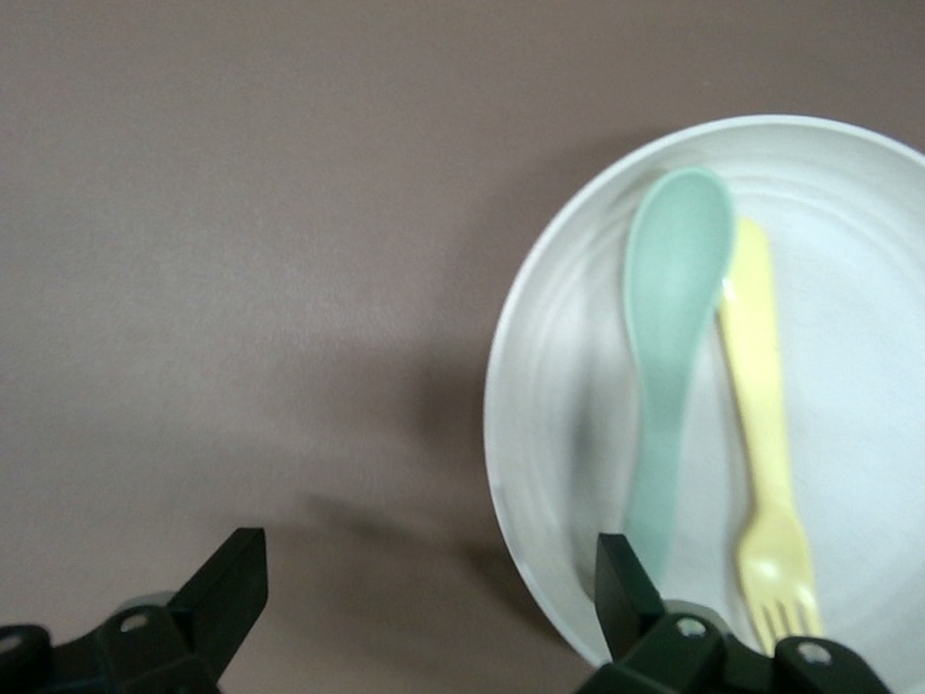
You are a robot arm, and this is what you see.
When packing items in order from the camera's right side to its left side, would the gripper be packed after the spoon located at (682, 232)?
Yes
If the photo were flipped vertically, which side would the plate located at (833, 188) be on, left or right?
Right
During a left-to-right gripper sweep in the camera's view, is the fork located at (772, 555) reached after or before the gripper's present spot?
After
